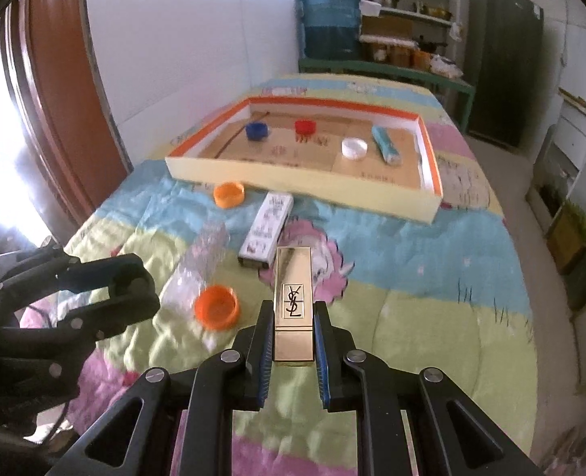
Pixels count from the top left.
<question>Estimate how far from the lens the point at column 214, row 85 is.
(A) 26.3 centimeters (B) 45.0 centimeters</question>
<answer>B</answer>
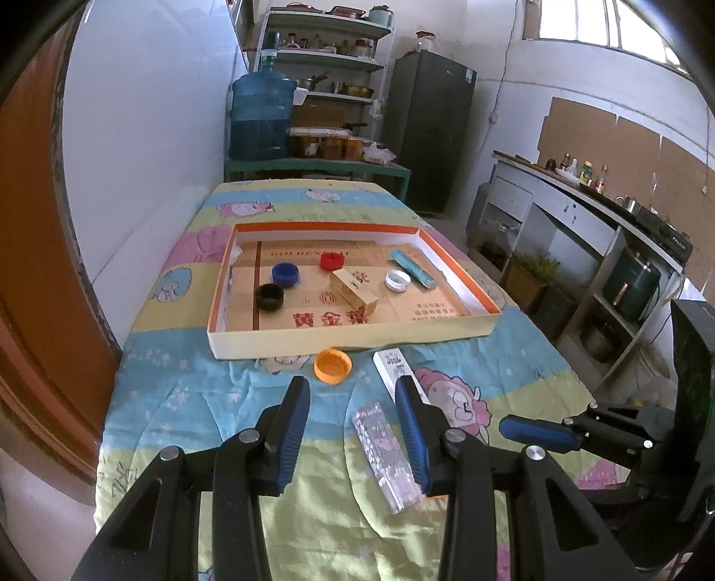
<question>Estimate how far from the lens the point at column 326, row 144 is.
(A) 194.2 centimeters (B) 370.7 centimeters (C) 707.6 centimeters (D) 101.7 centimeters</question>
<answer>D</answer>
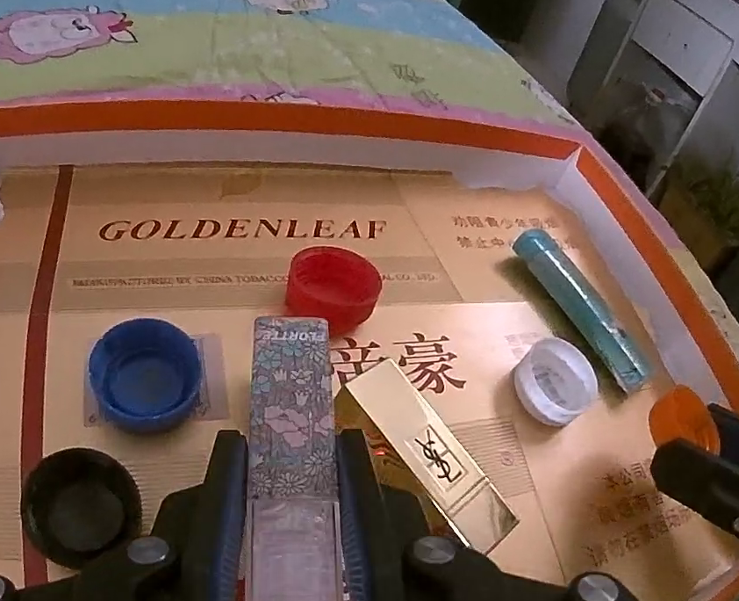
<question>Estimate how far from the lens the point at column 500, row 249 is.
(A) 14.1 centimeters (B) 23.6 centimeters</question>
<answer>B</answer>
